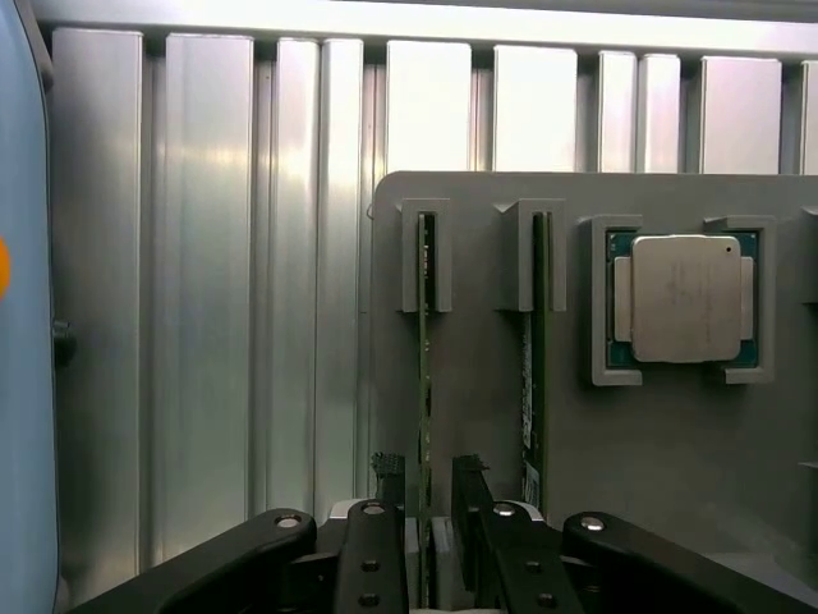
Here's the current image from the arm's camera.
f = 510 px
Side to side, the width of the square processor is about 0.039 m.
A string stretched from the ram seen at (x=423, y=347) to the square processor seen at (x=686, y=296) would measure 0.091 m.
